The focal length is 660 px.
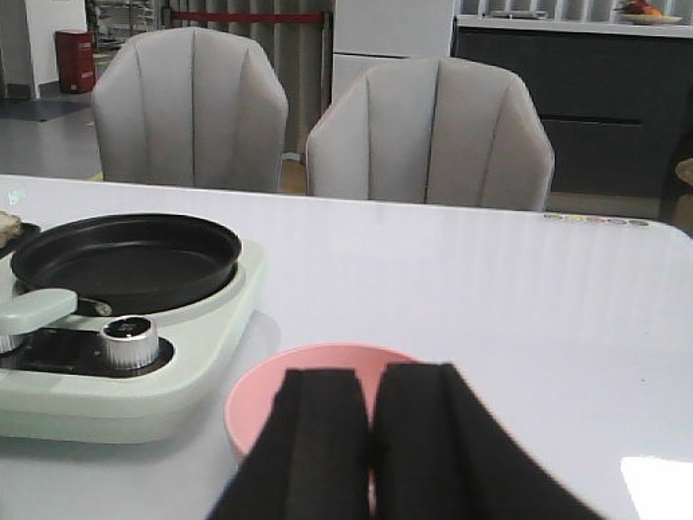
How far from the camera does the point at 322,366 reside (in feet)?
1.335

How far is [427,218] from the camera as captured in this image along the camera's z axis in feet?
2.808

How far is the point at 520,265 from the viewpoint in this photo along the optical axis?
2.354ft

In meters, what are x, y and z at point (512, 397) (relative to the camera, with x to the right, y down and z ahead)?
(0.120, 0.099, 0.482)

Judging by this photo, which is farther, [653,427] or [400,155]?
[400,155]

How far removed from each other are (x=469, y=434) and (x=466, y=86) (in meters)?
1.288

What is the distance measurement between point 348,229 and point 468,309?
23.8 cm

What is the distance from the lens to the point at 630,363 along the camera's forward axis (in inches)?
21.02

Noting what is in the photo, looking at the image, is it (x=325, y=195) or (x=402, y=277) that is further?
(x=325, y=195)

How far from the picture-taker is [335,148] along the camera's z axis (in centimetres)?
128.2

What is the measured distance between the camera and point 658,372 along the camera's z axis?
0.522m

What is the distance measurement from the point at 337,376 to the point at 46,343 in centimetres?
35.1

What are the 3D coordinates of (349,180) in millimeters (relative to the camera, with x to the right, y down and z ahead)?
(7, -158, 1309)

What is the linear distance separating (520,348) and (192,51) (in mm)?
1467

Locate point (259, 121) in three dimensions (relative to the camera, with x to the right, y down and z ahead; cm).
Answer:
(-22.4, -35.8, 170.0)

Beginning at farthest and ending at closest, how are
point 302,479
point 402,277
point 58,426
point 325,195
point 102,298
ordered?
point 325,195
point 402,277
point 102,298
point 58,426
point 302,479

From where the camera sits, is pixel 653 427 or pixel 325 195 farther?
pixel 325 195

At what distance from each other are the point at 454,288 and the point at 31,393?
1.319 ft

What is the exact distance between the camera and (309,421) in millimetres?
95

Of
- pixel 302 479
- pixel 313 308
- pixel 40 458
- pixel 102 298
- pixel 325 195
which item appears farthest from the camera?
pixel 325 195

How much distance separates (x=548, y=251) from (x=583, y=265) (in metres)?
0.047

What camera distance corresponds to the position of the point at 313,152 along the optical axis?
4.155ft

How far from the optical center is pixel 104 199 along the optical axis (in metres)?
0.870
